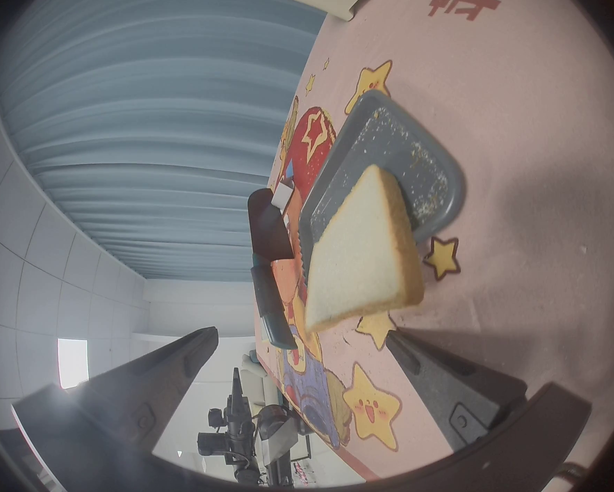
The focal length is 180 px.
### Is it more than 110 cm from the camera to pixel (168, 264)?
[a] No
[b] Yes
[b]

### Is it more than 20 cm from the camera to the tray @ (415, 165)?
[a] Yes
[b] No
[b]

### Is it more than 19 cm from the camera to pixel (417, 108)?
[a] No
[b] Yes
[a]

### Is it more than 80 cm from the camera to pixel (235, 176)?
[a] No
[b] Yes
[b]

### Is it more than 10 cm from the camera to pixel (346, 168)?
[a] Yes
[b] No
[a]

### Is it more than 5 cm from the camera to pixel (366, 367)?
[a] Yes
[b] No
[a]

